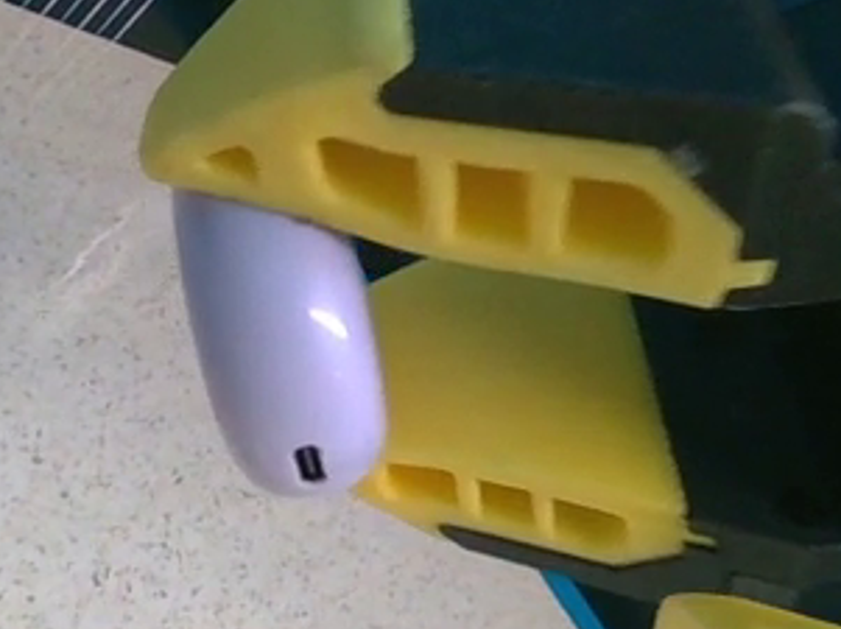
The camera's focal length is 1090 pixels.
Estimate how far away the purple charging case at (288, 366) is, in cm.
12.5
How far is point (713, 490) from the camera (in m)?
0.130
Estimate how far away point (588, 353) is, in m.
0.144
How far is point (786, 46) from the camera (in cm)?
9.1
